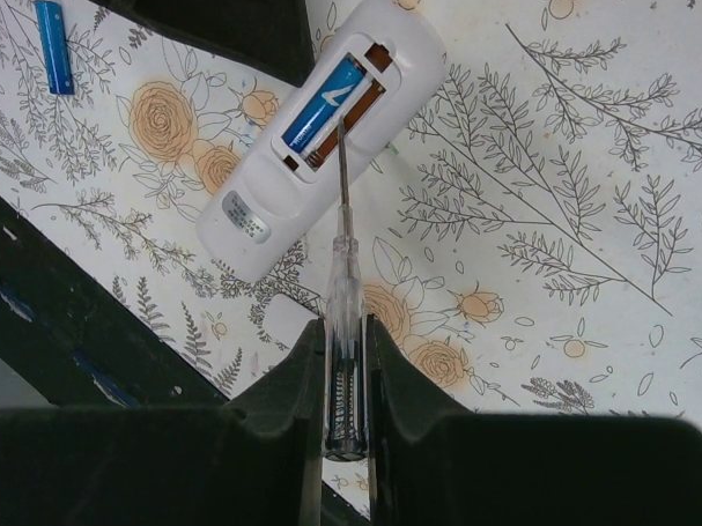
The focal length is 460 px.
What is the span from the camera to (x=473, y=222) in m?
0.204

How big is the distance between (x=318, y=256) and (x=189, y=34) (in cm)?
11.9

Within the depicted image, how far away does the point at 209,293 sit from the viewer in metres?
0.258

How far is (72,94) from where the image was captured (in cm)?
24.3

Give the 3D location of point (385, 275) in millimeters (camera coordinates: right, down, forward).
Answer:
(17, 6, 224)

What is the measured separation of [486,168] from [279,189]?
0.090 m

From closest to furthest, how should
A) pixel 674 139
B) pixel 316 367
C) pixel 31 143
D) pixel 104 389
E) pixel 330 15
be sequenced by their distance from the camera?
pixel 316 367 → pixel 674 139 → pixel 330 15 → pixel 31 143 → pixel 104 389

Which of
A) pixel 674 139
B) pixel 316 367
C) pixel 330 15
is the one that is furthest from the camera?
pixel 330 15

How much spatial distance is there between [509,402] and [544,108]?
0.140m

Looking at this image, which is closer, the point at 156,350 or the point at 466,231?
the point at 466,231

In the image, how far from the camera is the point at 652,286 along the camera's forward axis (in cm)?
19.0

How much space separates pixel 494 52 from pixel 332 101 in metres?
0.067

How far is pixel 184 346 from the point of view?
276 millimetres

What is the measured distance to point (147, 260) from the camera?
0.264 meters

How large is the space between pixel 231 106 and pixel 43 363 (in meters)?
0.242

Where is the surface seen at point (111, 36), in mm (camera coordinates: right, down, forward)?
(-119, -113, 226)

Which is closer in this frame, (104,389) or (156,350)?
(156,350)

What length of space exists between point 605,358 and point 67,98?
303 millimetres

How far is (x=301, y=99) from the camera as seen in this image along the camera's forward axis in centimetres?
18.9

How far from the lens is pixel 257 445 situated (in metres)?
0.044

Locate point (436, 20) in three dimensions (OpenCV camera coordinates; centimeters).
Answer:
(3.4, -9.8, 18.3)

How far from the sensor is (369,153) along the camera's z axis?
0.199 metres
